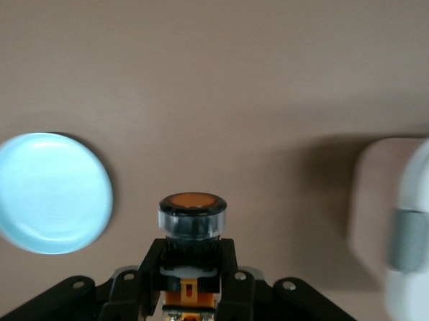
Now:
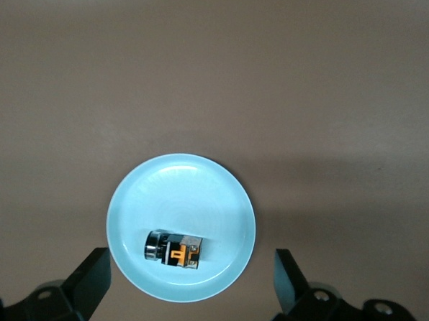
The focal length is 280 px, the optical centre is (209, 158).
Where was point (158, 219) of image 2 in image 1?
[31, 189]
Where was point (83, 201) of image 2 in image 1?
out of view
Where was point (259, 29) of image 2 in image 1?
[85, 10]
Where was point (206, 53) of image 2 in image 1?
[41, 38]
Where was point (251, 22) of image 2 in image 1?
[76, 4]
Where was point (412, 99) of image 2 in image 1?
[225, 60]
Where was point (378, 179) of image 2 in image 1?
[206, 132]
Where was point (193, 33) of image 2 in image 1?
[25, 19]
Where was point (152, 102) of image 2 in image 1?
[3, 88]
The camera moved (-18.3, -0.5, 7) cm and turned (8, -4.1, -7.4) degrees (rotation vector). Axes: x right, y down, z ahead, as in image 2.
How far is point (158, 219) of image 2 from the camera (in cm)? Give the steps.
Match in image 1: (31, 189)
Lens distortion: small
Without the rotation = (31, 189) rotated by (-8, 4.1, 7.4) degrees = (50, 205)
Disparity in x = 50 - 158 = -108 px
Pixels from centre = 50 - 209 = -159 px
Depth = (focal length * move right - pixels from centre * move ahead) / disparity = (280 * (-18.3) - (-159) * 7) / (-108) = (-5124 - (-1113)) / (-108) = -4011 / (-108) = 37.1 cm
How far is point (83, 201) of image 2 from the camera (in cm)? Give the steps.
Match in image 1: out of view, so can't triangulate
Depth by eye: about 37.3 cm
